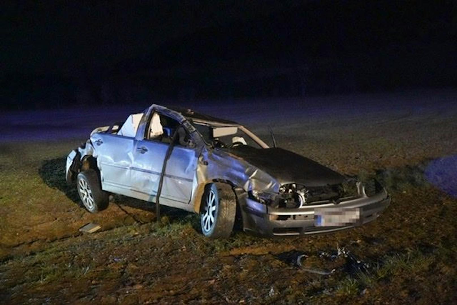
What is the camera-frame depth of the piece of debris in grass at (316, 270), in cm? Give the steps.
Edge pixels: (297, 257), (330, 274)
Physical size parallel to the image plane ≈ 33.0 cm
Apparent size = √((330 - 297)² + (274 - 257)²) = 37 px
Focal length ≈ 510 px
Distance from the camera = focal length · physical size / apparent size = 510 · 33.0 / 37 = 454.9 cm
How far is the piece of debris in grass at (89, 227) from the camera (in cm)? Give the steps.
Edge pixels: (80, 231), (100, 225)
Physical size parallel to the image plane ≈ 27.4 cm
Apparent size = √((100 - 80)² + (231 - 225)²) = 21 px
Distance from the camera = focal length · physical size / apparent size = 510 · 27.4 / 21 = 665.4 cm
